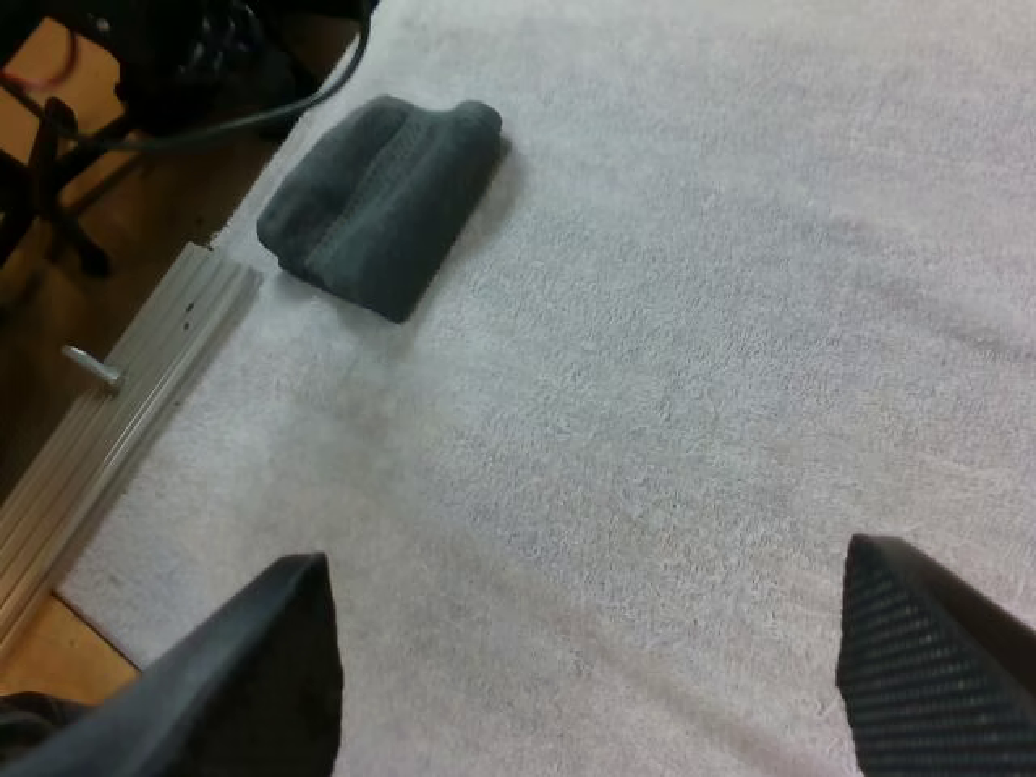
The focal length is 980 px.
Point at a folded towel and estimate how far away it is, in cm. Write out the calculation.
Pixel: (381, 201)
Edges: (320, 288), (429, 110)
Apparent size = √((429 − 320)² + (288 − 110)²) = 209 px
True size ≈ 13.8 cm
Depth = focal length × true size / apparent size = 980 × 13.8 / 209 = 64.7 cm
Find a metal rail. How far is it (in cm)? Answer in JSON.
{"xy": [114, 413], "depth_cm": 68.8}
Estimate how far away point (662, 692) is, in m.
0.464
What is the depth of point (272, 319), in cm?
68.6
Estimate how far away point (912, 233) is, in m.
0.511
